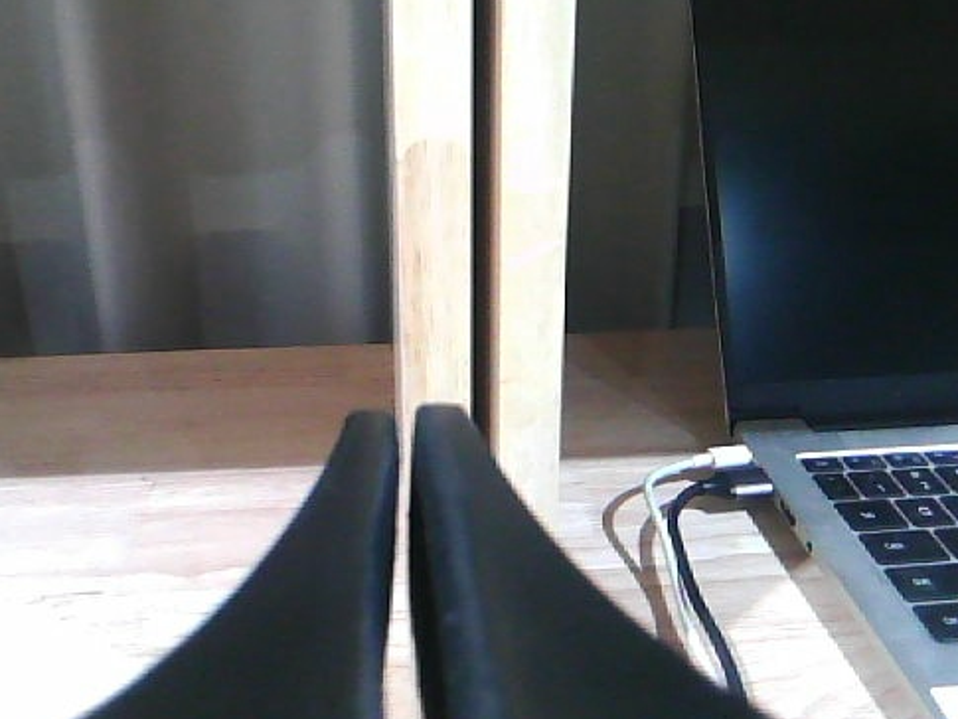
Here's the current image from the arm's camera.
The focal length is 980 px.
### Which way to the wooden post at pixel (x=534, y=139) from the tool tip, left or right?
Right.

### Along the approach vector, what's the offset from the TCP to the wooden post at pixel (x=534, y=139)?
12.3 cm.

